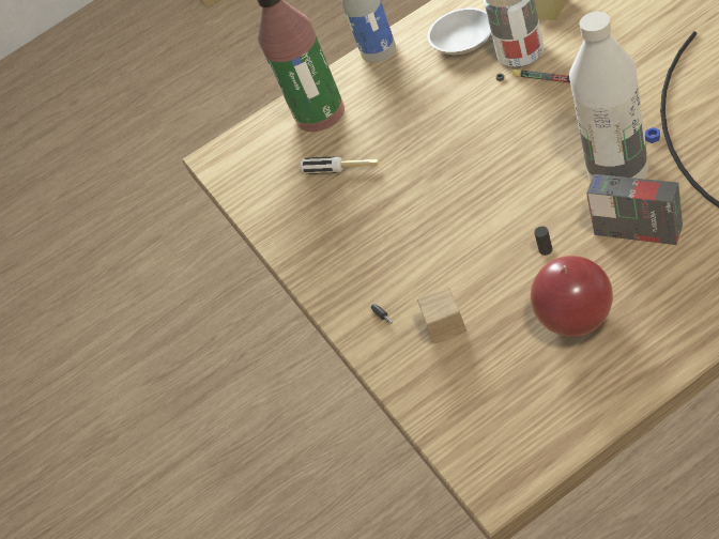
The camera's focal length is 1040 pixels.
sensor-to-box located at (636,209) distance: 3.5 ft.
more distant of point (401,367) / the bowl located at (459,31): The bowl located at (459,31).
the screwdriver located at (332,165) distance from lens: 4.3 ft.
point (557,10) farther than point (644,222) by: 1.0 ft.
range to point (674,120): 3.9 ft.
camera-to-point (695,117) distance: 3.9 ft.
